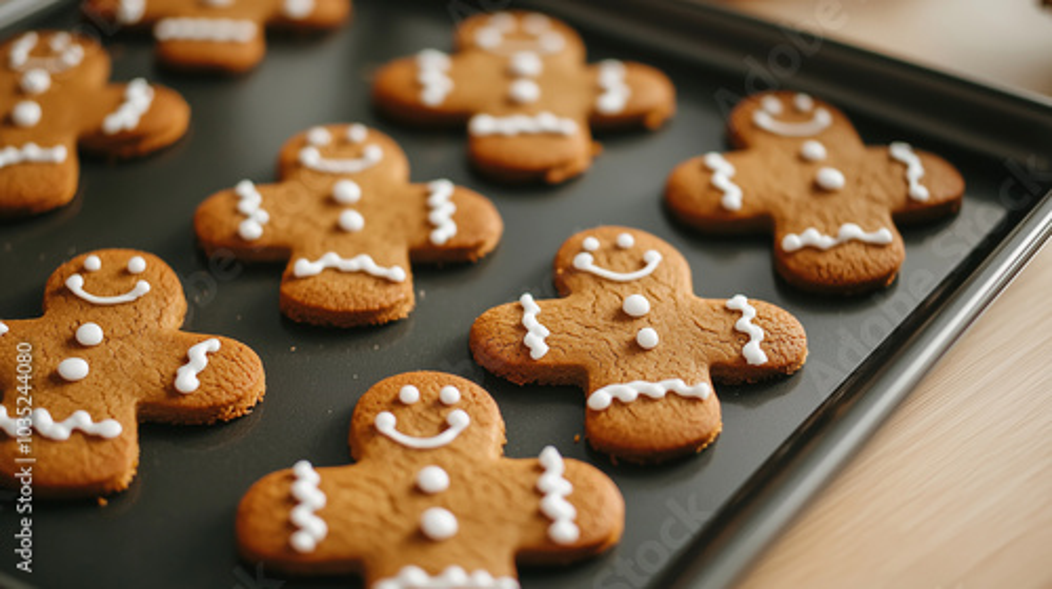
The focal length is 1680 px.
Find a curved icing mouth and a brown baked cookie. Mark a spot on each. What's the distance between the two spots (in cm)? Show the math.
Curved icing mouth: pixel (423, 442), depth ≈ 36.7 cm
Brown baked cookie: pixel (636, 341), depth ≈ 39.1 cm
Gap in the image plane ≈ 5.3 cm
Depth gap = 39.1 - 36.7 = 2.4 cm
Straight-line distance = √(gap in the image plane² + depth gap²) = √(5.3² + 2.4²) = 5.8 cm
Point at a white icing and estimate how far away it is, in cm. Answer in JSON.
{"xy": [644, 390], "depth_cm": 38.0}
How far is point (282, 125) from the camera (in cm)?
46.6
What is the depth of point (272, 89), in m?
0.478
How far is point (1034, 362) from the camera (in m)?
0.401
